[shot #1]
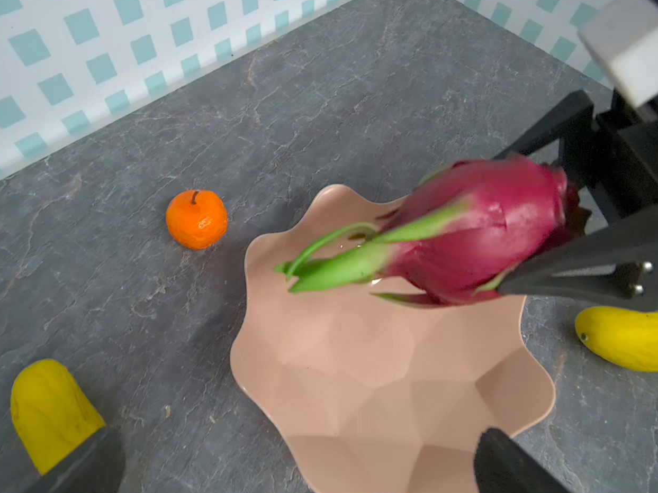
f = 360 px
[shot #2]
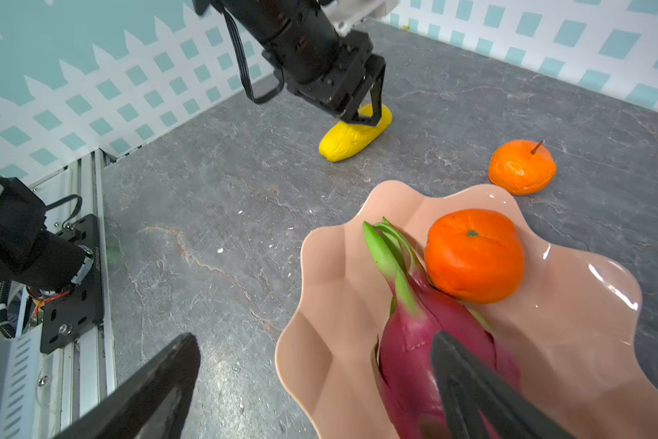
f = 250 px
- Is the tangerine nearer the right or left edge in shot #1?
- Left.
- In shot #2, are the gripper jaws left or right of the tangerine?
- Left.
